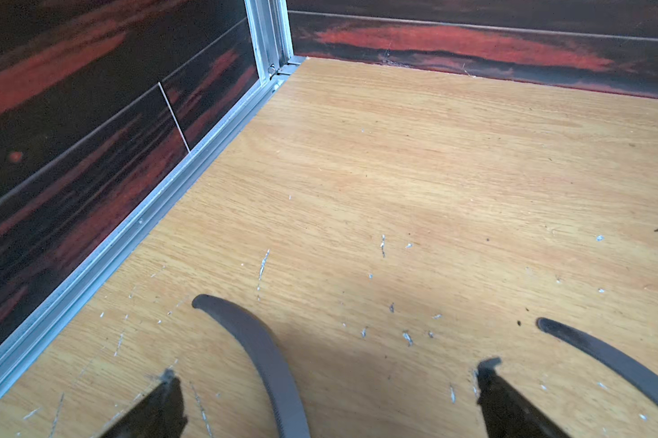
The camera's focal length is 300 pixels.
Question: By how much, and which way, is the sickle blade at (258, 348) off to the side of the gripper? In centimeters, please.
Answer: Left: 4.0 cm

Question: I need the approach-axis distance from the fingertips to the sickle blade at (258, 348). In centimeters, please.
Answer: 6.4 cm

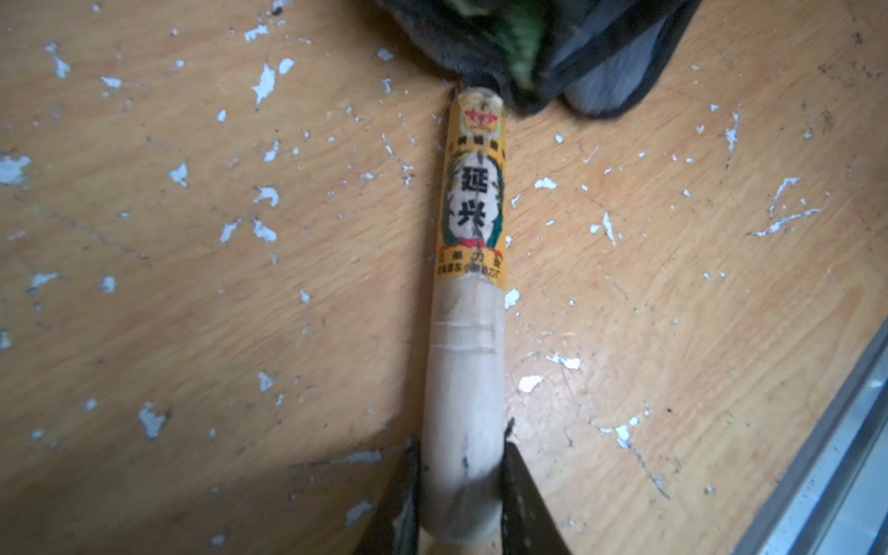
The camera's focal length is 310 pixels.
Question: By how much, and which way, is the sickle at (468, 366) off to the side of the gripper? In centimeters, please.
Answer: Right: 0.4 cm

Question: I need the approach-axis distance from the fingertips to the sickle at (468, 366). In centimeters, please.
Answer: 0.6 cm

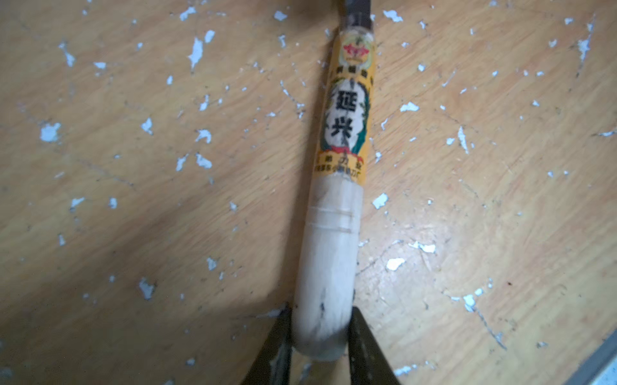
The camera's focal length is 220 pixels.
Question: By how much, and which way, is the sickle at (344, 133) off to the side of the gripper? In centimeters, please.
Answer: Right: 1.2 cm

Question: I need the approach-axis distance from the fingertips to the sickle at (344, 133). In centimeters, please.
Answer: 3.0 cm

